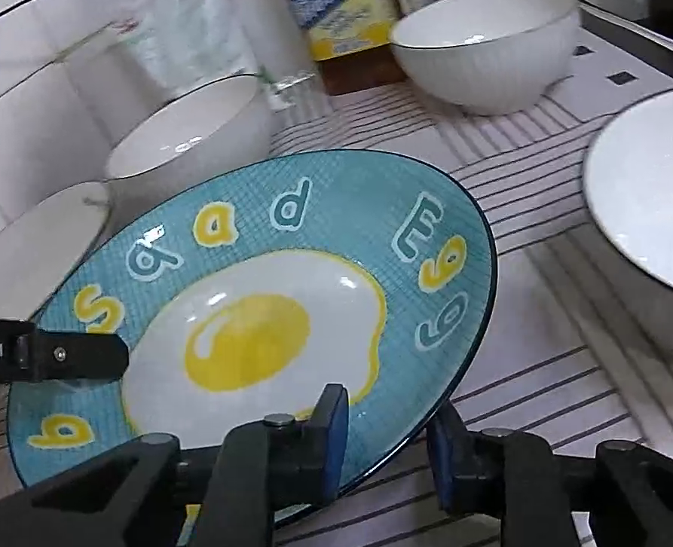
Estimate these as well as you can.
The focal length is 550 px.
The z-distance from the camera to the point at (x=140, y=347) is 22.5 cm.
Comparing the point at (x=87, y=400) with the point at (x=529, y=426), the nearer to the camera is the point at (x=529, y=426).
The point at (x=638, y=288) appears at a camera distance of 13.4 cm.
The picture puts the point at (x=447, y=68) at a depth of 29.5 cm.
Relative to the camera, the point at (x=394, y=214) sits at a depth of 21.2 cm.
From the viewpoint of this photo, the point at (x=217, y=496) is 7.4 cm away.
